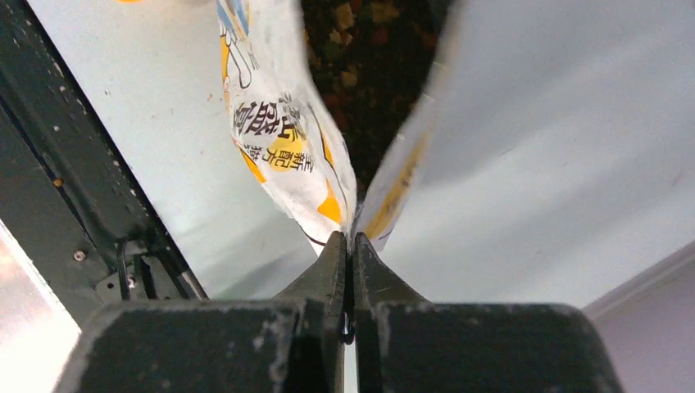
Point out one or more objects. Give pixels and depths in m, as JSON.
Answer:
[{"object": "bag", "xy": [283, 139], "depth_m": 0.187}]

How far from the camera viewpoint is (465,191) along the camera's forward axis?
16.86 inches

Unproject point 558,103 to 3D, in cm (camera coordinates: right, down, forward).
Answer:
(25.9, -11.6, 43.6)

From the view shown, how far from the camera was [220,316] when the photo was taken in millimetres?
34

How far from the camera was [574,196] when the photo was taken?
45.5cm

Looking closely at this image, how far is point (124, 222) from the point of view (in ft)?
1.19

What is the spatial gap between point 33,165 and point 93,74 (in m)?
0.11

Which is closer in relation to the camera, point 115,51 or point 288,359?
point 288,359

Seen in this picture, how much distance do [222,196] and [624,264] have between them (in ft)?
1.76

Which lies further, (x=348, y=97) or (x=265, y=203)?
(x=265, y=203)

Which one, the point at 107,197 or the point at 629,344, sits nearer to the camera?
the point at 107,197

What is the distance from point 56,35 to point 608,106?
626 millimetres

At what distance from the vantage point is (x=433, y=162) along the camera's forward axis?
0.42m

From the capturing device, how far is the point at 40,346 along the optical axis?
0.36 metres

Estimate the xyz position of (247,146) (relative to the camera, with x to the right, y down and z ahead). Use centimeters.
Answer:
(-6.2, -3.0, 21.0)

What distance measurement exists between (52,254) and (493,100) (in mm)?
507

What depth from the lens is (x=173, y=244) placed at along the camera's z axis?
378mm

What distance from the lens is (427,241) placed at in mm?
427
